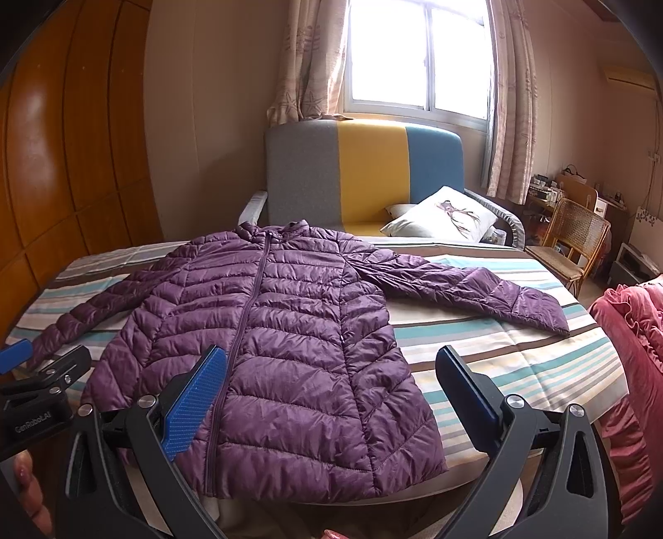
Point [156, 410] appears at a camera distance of 2.4 inches.
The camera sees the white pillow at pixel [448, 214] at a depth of 35.5 inches.
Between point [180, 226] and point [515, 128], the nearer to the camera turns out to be point [515, 128].
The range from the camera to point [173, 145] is 48.4 inches.
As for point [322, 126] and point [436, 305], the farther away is point [322, 126].
